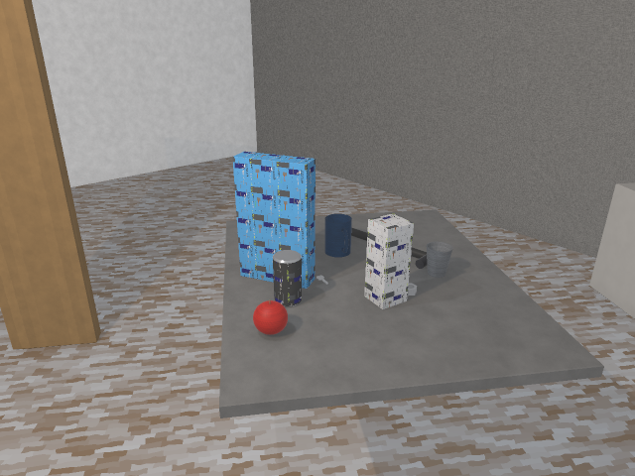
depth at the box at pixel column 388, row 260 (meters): 1.09
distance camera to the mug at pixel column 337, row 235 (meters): 1.37
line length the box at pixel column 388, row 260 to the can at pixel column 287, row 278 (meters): 0.23
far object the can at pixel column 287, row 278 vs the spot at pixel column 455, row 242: spot at pixel column 455, row 242
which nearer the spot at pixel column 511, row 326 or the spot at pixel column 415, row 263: spot at pixel column 511, row 326
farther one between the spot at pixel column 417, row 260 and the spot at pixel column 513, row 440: spot at pixel column 513, row 440
